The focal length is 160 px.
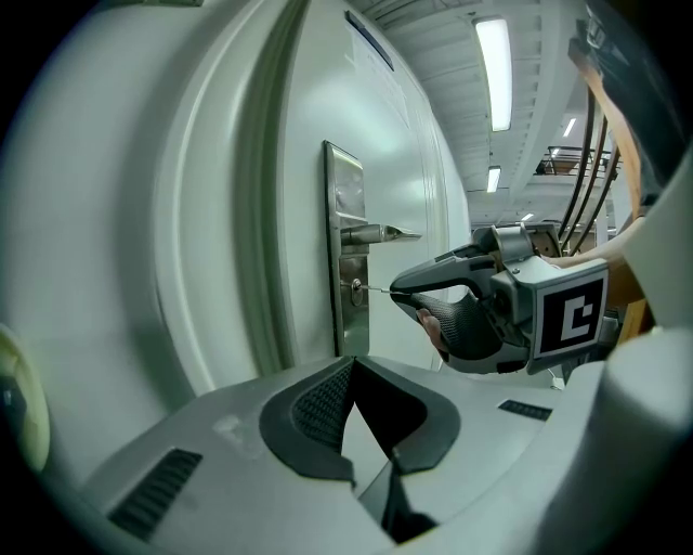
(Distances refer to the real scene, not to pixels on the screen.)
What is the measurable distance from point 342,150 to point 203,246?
0.209 meters

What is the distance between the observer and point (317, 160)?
6.66 inches

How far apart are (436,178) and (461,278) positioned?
2.905 feet

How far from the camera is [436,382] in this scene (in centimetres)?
6.7

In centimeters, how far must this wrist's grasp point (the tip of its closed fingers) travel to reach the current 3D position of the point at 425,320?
6.9

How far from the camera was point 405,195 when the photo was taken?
38.6 centimetres

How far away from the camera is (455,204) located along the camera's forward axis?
1.192m

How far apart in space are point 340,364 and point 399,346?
35.2 centimetres

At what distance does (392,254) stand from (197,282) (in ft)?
1.027

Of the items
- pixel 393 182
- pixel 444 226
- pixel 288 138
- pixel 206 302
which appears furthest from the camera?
pixel 444 226

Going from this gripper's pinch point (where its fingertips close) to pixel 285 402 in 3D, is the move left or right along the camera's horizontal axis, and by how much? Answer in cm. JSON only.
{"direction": "left", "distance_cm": 3.4}

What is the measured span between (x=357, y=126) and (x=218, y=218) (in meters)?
0.266

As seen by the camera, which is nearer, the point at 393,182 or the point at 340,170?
the point at 340,170

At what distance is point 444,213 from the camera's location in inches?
32.56

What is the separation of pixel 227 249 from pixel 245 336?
87 millimetres

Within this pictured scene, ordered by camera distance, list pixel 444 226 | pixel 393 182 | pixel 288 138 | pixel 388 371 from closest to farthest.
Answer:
pixel 388 371, pixel 288 138, pixel 393 182, pixel 444 226

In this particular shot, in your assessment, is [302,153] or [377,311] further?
[377,311]

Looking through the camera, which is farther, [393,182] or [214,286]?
[393,182]

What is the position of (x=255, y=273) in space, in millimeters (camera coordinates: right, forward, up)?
(-93, 148, 4)

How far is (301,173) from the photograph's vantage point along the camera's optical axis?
0.512ft

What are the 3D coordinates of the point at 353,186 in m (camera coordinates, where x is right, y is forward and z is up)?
(0.006, 0.207, 0.124)

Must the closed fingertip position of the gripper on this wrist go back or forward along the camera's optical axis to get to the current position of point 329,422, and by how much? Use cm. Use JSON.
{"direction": "back", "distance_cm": 3.7}

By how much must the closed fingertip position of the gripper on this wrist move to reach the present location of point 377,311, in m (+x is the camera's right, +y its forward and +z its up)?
(0.043, 0.181, -0.009)

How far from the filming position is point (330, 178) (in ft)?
0.587

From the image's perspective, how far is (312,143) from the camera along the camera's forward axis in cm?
16.0

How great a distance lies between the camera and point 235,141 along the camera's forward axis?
0.116m

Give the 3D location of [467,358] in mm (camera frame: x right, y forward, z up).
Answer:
(95, 107, -65)
